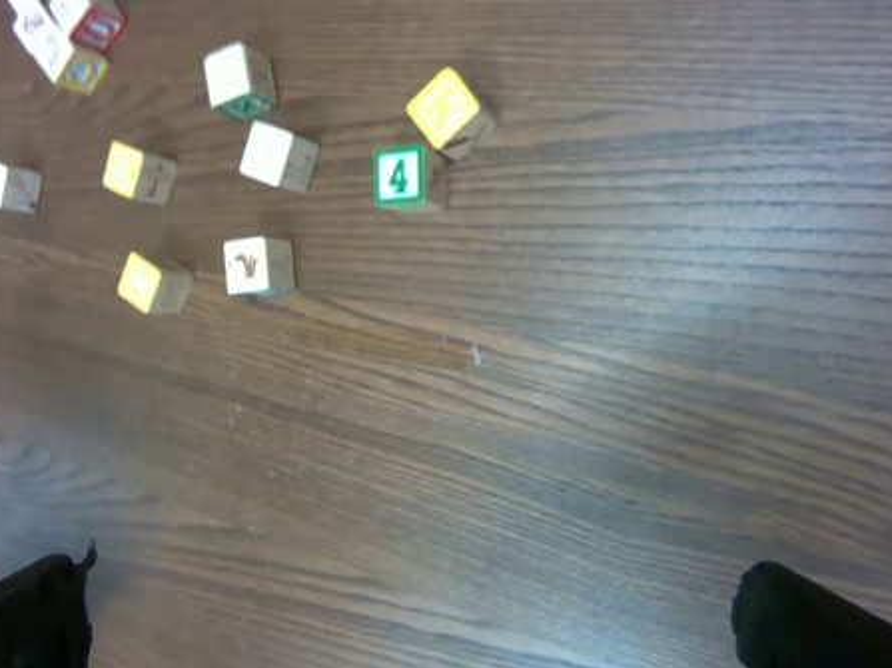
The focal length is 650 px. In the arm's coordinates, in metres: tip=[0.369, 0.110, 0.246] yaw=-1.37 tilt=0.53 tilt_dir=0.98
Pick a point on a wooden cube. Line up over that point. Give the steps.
Wooden cube: pixel (280, 158)
Spot straight below the gripper: (620, 397)
Offset right in the image: about -0.187 m
Offset up in the image: about 0.131 m
Image right, in the arm's axes = (cos(yaw), sin(yaw)) = (cos(-1.37), sin(-1.37)) = (0.199, -0.980)
Image up, in the arm's axes = (-sin(yaw), cos(yaw)) = (0.980, 0.199)
Move = offset right * image right + offset up * image up = -0.187 * (0.199, -0.980) + 0.131 * (0.980, 0.199) = (0.091, 0.209) m
New position = tip + move = (0.369, 0.110) + (0.091, 0.209) = (0.460, 0.319) m
Distance to move = sqrt(0.091^2 + 0.209^2) = 0.228 m
Lined up before moving (within 0.02 m)? 0.228 >= 0.02, so no
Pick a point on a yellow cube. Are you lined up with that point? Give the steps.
Yellow cube: pixel (156, 282)
Spot straight below the gripper: (620, 397)
Offset right in the image: about -0.283 m
Offset up in the image: about 0.063 m
Image right, in the arm's axes = (cos(yaw), sin(yaw)) = (cos(-1.37), sin(-1.37)) = (0.199, -0.980)
Image up, in the arm's axes = (-sin(yaw), cos(yaw)) = (0.980, 0.199)
Move = offset right * image right + offset up * image up = -0.283 * (0.199, -0.980) + 0.063 * (0.980, 0.199) = (0.005, 0.290) m
New position = tip + move = (0.369, 0.110) + (0.005, 0.290) = (0.374, 0.400) m
Distance to move = sqrt(0.005^2 + 0.290^2) = 0.290 m
Lined up (within 0.02 m)? 0.290 >= 0.02, so no
